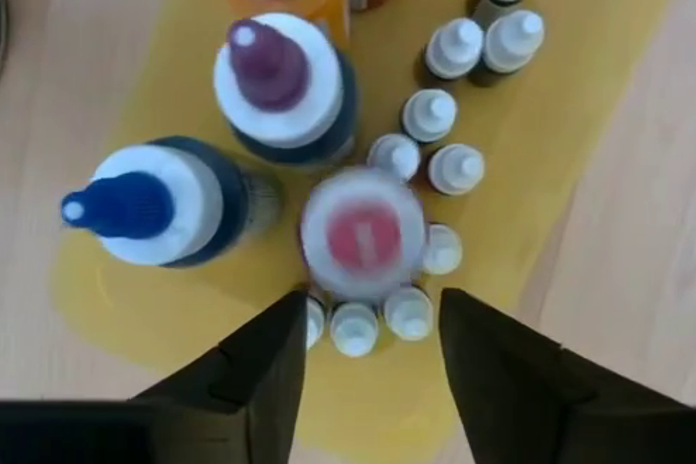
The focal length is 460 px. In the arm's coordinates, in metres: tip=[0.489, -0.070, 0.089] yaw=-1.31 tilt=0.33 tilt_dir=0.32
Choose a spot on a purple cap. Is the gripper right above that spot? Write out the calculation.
Purple cap: at (268, 58)
Spot straight below the gripper: (364, 270)
Error right in the picture ≈ -0.023 m
Error up in the picture ≈ 0.054 m
Picture right, in the arm's axes = (cos(yaw), sin(yaw)) = (cos(-1.31), sin(-1.31)) = (0.258, -0.966)
Picture up, in the arm's axes = (-sin(yaw), cos(yaw)) = (0.966, 0.258)
Move = error right × picture right + error up × picture up = -0.023 × (0.258, -0.966) + 0.054 × (0.966, 0.258) = (0.046, 0.036) m
New position = tip + move = (0.489, -0.070) + (0.046, 0.036) = (0.535, -0.034) m
Distance to move = √(0.046² + 0.036²) = 0.058 m
Lined up (within 0.02 m)? 0.058 ≥ 0.02, so no
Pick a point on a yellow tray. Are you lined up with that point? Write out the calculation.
Yellow tray: at (155, 313)
Spot straight below the gripper: (364, 270)
Error right in the picture ≈ -0.096 m
Error up in the picture ≈ -0.020 m
Picture right, in the arm's axes = (cos(yaw), sin(yaw)) = (cos(-1.31), sin(-1.31)) = (0.258, -0.966)
Picture up, in the arm's axes = (-sin(yaw), cos(yaw)) = (0.966, 0.258)
Move = error right × picture right + error up × picture up = -0.096 × (0.258, -0.966) + (-0.020) × (0.966, 0.258) = (-0.044, 0.088) m
New position = tip + move = (0.489, -0.070) + (-0.044, 0.088) = (0.445, 0.018) m
Distance to move = √((-0.044)² + 0.088²) = 0.098 m
Lined up (within 0.02 m)? 0.098 ≥ 0.02, so no
